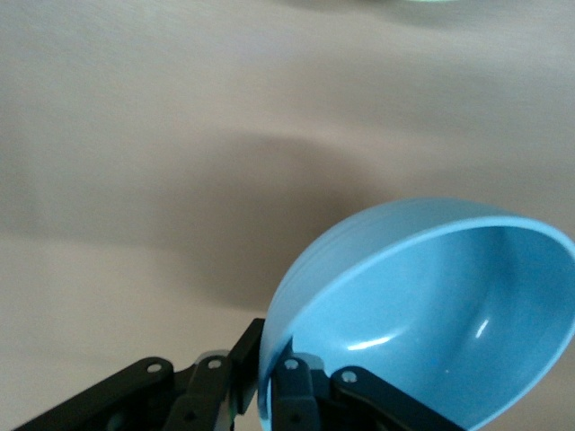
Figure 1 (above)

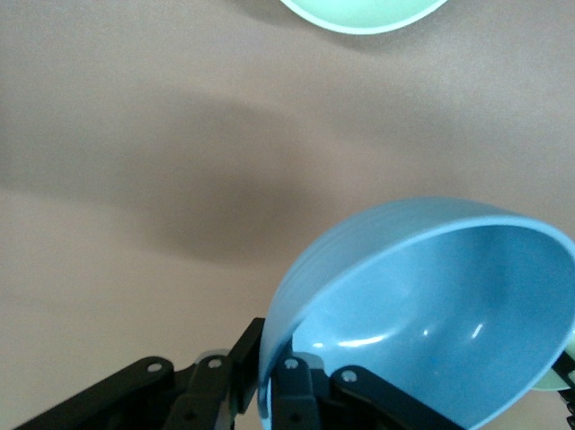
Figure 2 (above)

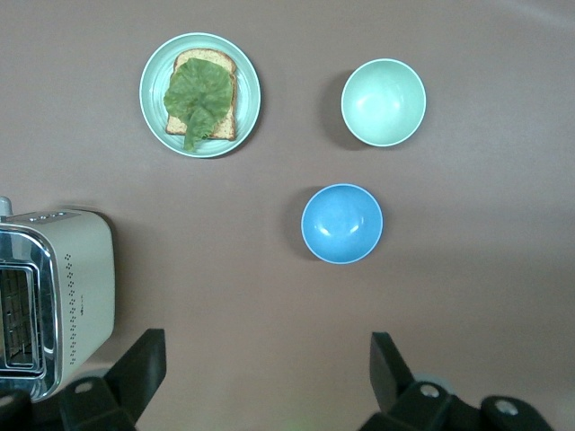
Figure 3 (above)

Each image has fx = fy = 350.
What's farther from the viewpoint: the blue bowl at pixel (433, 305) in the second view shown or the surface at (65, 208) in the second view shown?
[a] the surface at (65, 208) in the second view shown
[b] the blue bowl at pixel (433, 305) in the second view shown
a
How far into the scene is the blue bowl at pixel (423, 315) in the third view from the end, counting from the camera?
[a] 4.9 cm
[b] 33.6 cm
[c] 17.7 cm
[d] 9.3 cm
c
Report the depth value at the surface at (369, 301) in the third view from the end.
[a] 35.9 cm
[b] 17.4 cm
b
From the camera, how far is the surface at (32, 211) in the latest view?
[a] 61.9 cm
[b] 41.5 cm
a
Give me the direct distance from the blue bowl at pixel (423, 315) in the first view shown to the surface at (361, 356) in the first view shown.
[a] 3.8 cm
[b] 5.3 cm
a
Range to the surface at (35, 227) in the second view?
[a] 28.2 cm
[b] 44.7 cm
a
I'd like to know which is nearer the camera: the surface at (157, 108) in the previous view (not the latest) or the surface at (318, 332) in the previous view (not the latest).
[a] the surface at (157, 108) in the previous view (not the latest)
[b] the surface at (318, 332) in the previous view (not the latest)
b
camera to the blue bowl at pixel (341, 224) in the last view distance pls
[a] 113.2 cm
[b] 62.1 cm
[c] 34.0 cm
b
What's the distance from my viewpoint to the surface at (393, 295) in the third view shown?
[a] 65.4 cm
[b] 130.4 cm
a
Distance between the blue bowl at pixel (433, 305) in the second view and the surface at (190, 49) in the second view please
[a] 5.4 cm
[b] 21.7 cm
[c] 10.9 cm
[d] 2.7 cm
b
